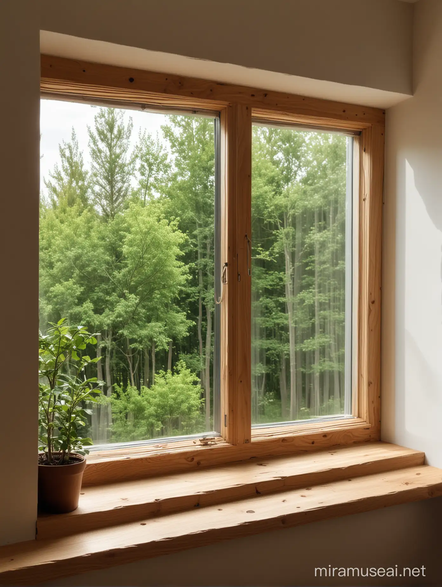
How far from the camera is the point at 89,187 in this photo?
210 centimetres

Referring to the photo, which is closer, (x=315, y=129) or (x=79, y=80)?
(x=79, y=80)

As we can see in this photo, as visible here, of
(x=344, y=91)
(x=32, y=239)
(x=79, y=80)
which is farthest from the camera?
(x=344, y=91)

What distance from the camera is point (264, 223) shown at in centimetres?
245

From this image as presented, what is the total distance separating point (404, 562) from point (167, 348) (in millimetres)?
1373

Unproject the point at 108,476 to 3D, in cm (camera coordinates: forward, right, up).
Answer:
(206, -43, -70)

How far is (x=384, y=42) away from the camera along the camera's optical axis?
2.39 m

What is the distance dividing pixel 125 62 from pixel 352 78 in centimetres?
97

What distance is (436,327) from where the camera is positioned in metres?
2.38

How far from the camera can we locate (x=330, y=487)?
7.18 feet

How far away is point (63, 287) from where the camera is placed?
2.05 metres

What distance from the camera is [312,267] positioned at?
2.59 metres

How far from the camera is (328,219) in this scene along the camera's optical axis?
104 inches

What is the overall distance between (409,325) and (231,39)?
147cm

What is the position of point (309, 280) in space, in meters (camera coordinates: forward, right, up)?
(2.58, 0.42, 0.06)

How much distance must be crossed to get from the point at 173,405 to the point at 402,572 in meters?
1.22

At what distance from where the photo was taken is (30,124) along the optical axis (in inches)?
66.6

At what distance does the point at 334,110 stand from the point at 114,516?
6.48ft

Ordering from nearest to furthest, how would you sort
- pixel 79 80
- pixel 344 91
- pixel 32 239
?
pixel 32 239 → pixel 79 80 → pixel 344 91

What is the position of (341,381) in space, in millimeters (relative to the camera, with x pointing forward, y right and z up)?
(2672, 598, -437)

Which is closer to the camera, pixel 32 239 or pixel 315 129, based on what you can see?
pixel 32 239

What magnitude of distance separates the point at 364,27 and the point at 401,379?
1.59m

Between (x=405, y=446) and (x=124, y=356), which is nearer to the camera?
(x=124, y=356)
